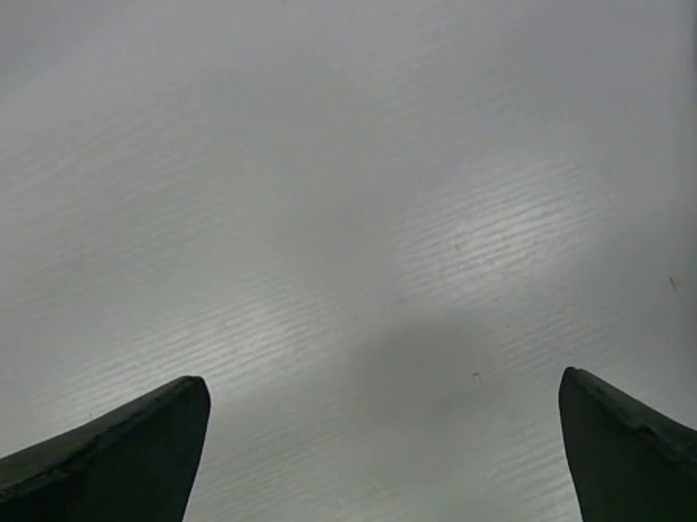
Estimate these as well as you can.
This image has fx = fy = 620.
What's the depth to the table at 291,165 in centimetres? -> about 26.7 centimeters
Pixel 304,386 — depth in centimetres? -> about 25.9 centimeters
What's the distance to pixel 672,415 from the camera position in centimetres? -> about 24.0 centimeters
